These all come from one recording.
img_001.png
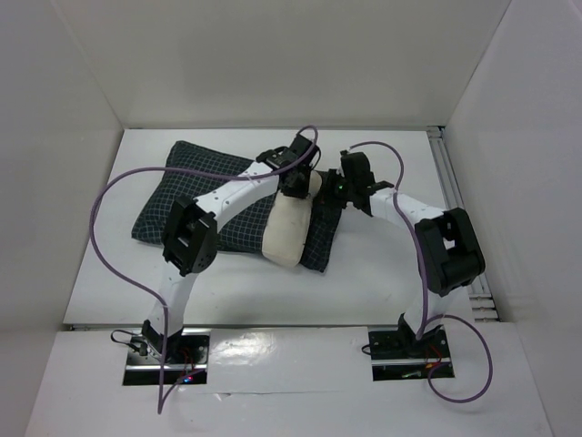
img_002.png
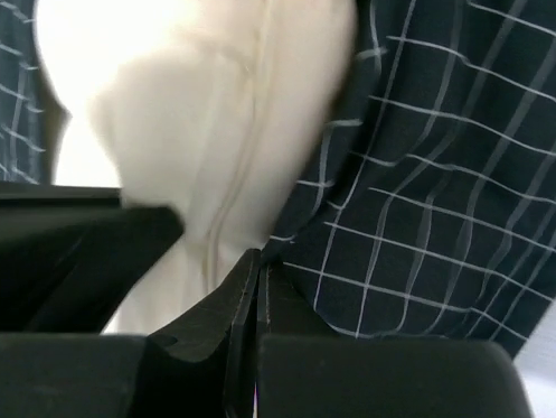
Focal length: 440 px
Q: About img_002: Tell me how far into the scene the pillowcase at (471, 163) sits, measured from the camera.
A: about 15 cm
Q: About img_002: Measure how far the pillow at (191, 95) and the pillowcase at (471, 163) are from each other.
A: about 10 cm
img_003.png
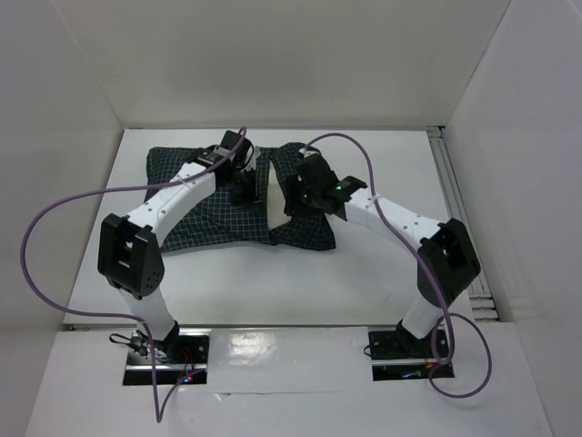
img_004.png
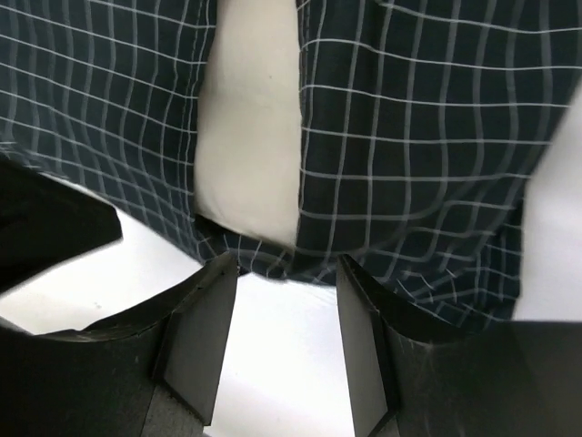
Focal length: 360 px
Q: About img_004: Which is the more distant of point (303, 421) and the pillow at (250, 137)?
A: point (303, 421)
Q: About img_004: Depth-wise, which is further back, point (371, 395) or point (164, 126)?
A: point (164, 126)
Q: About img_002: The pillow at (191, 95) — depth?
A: about 12 cm
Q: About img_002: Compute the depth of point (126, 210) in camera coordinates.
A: about 14 cm
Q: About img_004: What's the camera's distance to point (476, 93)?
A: about 16 cm
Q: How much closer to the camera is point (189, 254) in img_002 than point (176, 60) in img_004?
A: 3 cm
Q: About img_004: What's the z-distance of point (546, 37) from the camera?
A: about 16 cm
